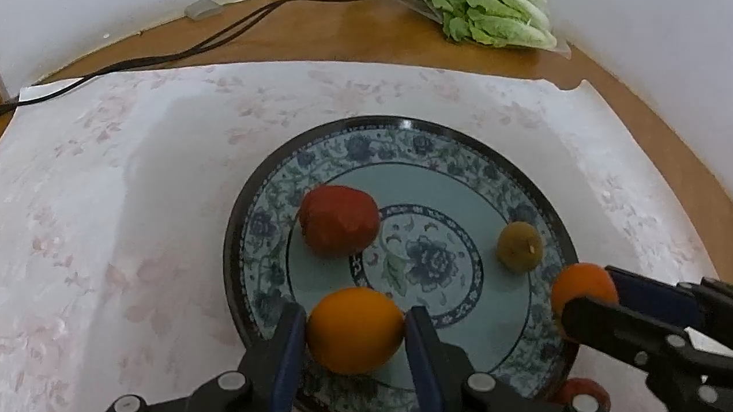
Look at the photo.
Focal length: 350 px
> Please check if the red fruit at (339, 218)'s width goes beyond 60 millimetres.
No.
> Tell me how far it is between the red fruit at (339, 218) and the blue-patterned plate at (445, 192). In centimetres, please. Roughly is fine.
8 centimetres.
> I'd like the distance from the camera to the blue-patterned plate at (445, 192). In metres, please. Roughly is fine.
0.19 metres.
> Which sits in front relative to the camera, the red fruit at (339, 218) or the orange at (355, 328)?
The orange.
